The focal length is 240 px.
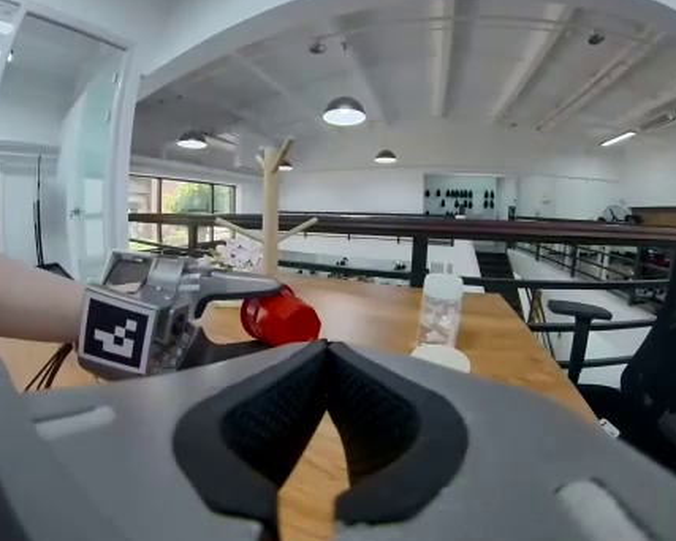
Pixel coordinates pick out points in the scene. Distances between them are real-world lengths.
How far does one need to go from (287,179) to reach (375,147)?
9.888 feet

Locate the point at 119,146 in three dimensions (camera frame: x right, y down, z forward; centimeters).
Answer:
(-163.6, -84.9, 122.6)

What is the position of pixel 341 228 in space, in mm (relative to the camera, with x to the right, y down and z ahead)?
(14, -177, 1005)

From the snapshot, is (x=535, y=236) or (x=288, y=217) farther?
(x=288, y=217)

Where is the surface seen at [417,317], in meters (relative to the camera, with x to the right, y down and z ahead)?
(0.195, 0.119, 0.588)

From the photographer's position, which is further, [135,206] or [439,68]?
[135,206]

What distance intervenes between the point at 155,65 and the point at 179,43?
30.0 centimetres

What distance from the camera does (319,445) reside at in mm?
267

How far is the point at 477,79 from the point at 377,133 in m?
3.073

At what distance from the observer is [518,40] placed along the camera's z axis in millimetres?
2036

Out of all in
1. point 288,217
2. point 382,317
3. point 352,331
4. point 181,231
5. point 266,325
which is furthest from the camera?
point 181,231

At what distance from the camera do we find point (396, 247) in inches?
260.96

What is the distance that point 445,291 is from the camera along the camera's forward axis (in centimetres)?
38.2

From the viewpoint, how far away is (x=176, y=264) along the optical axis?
21.4cm

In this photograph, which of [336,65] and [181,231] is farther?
[181,231]

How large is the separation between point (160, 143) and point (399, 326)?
5624mm

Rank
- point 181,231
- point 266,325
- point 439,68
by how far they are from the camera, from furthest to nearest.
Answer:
point 181,231
point 439,68
point 266,325

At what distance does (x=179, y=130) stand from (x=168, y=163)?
0.789 m

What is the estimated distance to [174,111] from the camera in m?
3.633

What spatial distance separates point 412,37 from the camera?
95.84 inches

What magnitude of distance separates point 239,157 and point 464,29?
4.540 meters

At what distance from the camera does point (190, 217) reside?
1.344m

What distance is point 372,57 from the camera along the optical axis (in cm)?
296.9
